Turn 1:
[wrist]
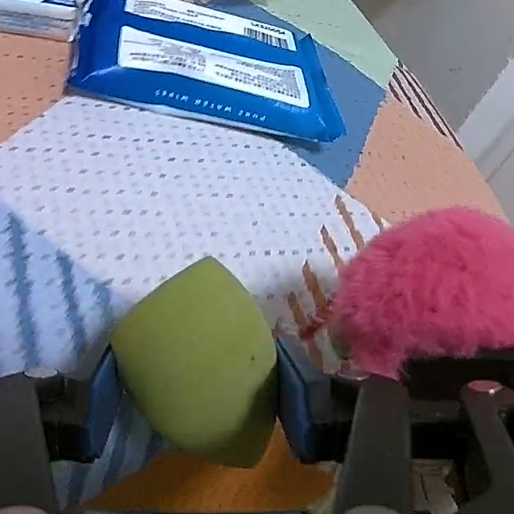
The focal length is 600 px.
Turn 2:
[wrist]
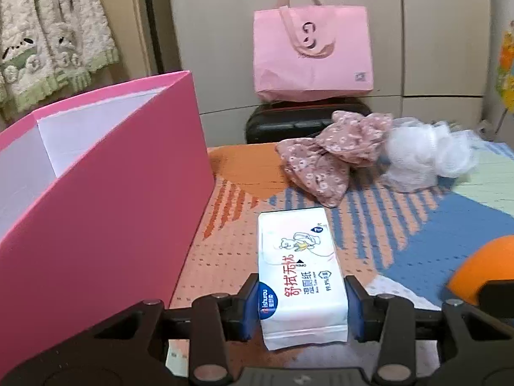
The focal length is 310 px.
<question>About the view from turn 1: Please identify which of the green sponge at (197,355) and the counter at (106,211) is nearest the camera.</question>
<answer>green sponge</answer>
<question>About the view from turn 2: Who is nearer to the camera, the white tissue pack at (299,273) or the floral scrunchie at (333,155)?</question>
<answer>white tissue pack</answer>
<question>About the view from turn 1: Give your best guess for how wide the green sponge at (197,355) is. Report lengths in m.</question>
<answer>0.035</answer>
